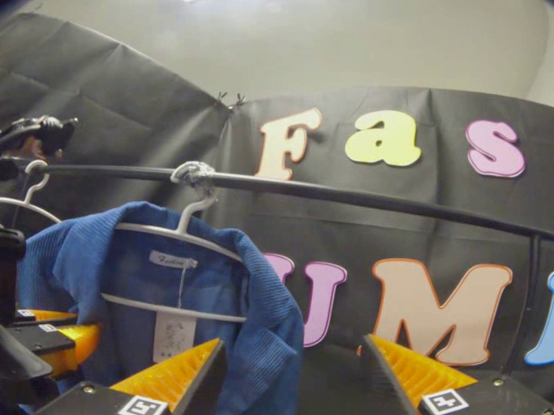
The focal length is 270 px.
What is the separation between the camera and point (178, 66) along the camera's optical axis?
1.255m

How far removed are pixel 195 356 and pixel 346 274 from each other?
0.569 meters

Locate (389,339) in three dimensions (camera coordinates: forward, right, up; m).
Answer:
(0.498, 0.271, -0.355)

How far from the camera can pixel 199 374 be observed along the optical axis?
0.297 feet

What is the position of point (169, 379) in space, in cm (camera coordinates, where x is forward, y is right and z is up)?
(8.1, -4.9, -8.3)

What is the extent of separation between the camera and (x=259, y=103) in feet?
3.998

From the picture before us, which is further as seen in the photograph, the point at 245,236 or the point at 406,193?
the point at 406,193

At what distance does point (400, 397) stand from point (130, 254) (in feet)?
0.916

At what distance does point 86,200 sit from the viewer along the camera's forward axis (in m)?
0.652

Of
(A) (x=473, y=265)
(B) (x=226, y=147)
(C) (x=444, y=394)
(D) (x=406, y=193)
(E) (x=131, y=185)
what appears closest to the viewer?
(C) (x=444, y=394)

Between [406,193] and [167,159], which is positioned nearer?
[406,193]

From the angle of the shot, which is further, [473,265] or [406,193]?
[406,193]

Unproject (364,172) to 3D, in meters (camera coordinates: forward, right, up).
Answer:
(0.748, 0.265, 0.127)

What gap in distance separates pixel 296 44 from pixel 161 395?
145.4 centimetres

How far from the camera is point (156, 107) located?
2.963ft

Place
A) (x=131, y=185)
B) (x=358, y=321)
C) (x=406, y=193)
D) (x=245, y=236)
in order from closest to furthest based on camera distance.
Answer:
1. (x=245, y=236)
2. (x=358, y=321)
3. (x=406, y=193)
4. (x=131, y=185)

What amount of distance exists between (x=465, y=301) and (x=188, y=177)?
0.628m

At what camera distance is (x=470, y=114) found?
2.141 ft

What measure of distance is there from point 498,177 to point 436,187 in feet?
0.684

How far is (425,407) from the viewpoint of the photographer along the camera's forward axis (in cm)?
4.8

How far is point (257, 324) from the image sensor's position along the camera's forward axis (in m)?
0.259

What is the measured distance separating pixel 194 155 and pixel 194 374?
3.526 feet

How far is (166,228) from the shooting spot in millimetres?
271
